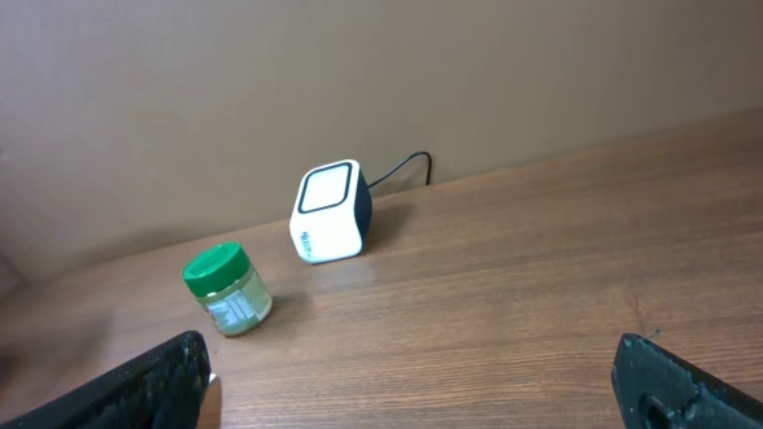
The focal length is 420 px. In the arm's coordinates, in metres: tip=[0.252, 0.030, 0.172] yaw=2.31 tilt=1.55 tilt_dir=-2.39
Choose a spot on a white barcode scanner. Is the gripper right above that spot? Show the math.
White barcode scanner: pixel (332, 205)
Spot straight below the gripper: below the picture
Error right in the picture ≈ -0.146 m
Error up in the picture ≈ 0.396 m
Picture right, in the arm's axes = (cos(yaw), sin(yaw)) = (cos(2.31), sin(2.31)) = (-0.674, 0.739)
Picture up, in the arm's axes = (-sin(yaw), cos(yaw)) = (-0.739, -0.674)
Move = error right · picture right + error up · picture up = -0.146 · (-0.674, 0.739) + 0.396 · (-0.739, -0.674) = (-0.194, -0.375) m
Goal = tip + move = (0.252, 0.030) + (-0.194, -0.375) = (0.058, -0.345) m
Length of the move = √((-0.194)² + (-0.375)²) = 0.422 m
Lined up (within 0.02 m)? 0.422 ≥ 0.02, so no
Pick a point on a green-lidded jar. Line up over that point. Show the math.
Green-lidded jar: pixel (221, 276)
Spot straight below the gripper: below the picture
Error right in the picture ≈ -0.242 m
Error up in the picture ≈ 0.276 m
Picture right, in the arm's axes = (cos(yaw), sin(yaw)) = (cos(2.31), sin(2.31)) = (-0.674, 0.739)
Picture up, in the arm's axes = (-sin(yaw), cos(yaw)) = (-0.739, -0.674)
Move = error right · picture right + error up · picture up = -0.242 · (-0.674, 0.739) + 0.276 · (-0.739, -0.674) = (-0.041, -0.365) m
Goal = tip + move = (0.252, 0.030) + (-0.041, -0.365) = (0.211, -0.335) m
Length of the move = √((-0.041)² + (-0.365)²) = 0.367 m
Lined up before moving (within 0.02 m)? 0.367 ≥ 0.02, so no
